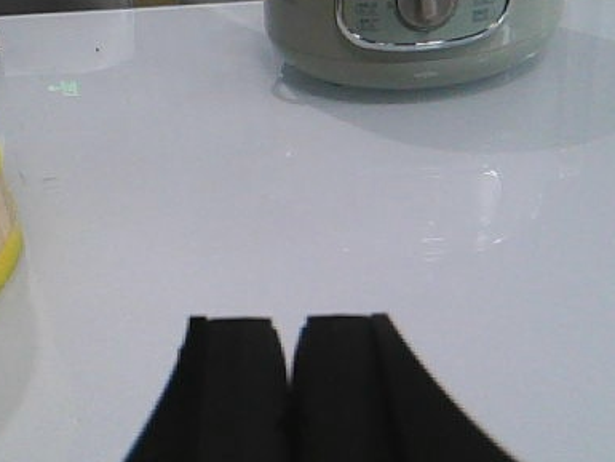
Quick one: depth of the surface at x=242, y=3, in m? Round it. 0.85 m
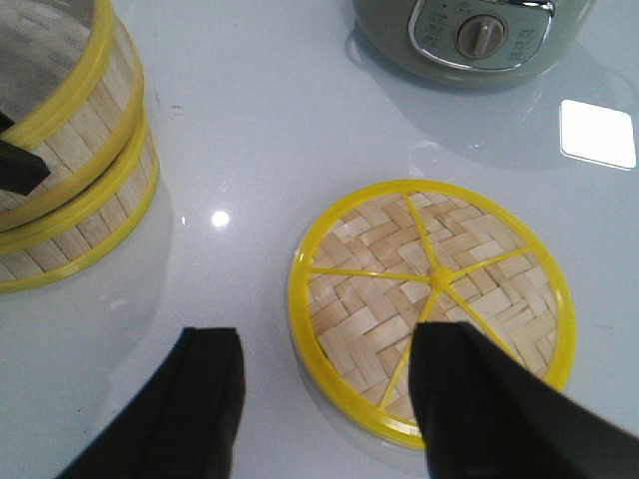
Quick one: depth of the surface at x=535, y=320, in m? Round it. 0.37 m
